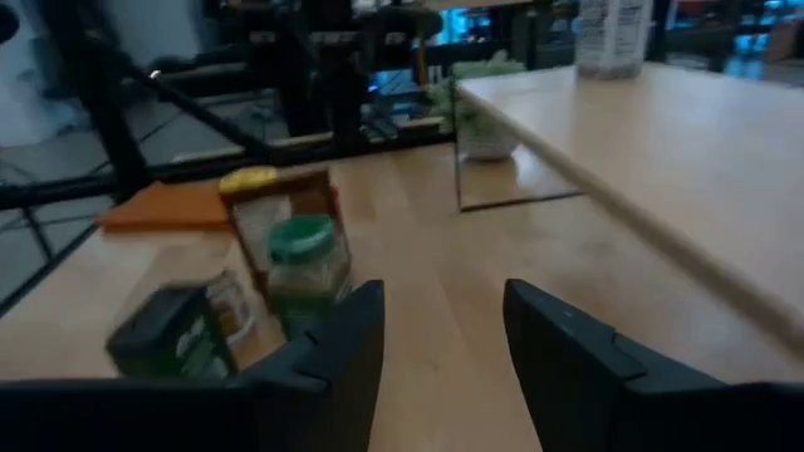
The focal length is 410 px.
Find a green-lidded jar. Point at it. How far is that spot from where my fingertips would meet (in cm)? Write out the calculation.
Where the fingertips would meet: pixel (446, 296), depth ≈ 10.9 cm
Green-lidded jar: pixel (308, 275), depth ≈ 25.1 cm
Forward = object depth − fingertip depth = 25.1 − 10.9 = 14.2 cm
Right of the fingertips ≈ -7.1 cm
Down from the fingertips ≈ 1.1 cm
Total distance = √(forward² + right² + down²) = √(14.2² + (-7.1)² + 1.1²) = 15.9 cm
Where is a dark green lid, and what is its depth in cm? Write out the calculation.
Position in the image: (299, 236)
Edge pixels: (268, 239), (334, 239)
Span in the image = 334 − 268 = 66 px
Actual span ≈ 4.1 cm
Distance = focal length × actual span ÷ span in the image = 410 × 4.1 ÷ 66 = 25.5 cm
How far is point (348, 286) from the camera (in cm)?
28.0
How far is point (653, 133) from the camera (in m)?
0.229
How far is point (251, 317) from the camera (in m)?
0.347
